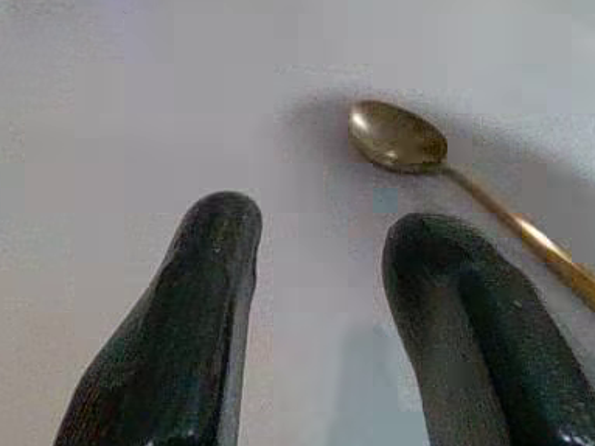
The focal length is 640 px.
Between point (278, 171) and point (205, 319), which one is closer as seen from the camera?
point (205, 319)

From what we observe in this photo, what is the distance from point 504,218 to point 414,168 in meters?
0.05

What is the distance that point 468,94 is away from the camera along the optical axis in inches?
13.22

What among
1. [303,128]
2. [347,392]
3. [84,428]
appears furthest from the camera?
[303,128]

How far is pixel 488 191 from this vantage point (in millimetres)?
266

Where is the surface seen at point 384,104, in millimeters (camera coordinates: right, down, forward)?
(44, -61, 324)

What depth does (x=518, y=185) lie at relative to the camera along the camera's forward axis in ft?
0.88

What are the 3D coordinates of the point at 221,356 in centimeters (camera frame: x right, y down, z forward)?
(-0.8, 1.4, 6.6)

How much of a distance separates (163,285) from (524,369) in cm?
4.1

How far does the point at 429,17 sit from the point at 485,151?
17.9 cm

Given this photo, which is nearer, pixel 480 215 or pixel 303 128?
pixel 480 215

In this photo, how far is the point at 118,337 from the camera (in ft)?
0.23

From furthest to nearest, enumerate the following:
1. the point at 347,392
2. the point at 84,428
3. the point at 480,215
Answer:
the point at 480,215
the point at 347,392
the point at 84,428

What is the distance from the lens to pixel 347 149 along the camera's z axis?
0.30m

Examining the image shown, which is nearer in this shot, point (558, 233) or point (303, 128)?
point (558, 233)

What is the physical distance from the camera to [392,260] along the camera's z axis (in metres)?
0.10

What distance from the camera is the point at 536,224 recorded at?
0.25m

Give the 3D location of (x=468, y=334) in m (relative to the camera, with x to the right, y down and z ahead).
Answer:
(0.019, 0.013, 0.073)

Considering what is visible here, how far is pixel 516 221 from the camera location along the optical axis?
24.6cm

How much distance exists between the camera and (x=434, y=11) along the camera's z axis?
0.44 metres

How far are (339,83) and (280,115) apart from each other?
4.6cm
